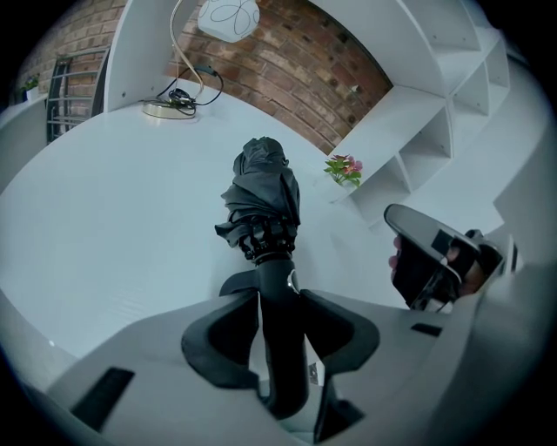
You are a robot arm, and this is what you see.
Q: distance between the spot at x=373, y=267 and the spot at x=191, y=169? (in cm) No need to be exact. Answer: ~55 cm
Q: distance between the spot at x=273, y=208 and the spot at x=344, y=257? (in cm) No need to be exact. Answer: ~27 cm
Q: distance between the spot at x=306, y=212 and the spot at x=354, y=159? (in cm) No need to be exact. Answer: ~29 cm
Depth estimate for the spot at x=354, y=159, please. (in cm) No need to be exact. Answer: ~39 cm
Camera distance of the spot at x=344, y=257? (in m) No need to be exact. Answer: ~0.29 m
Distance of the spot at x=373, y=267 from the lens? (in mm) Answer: ~378 mm
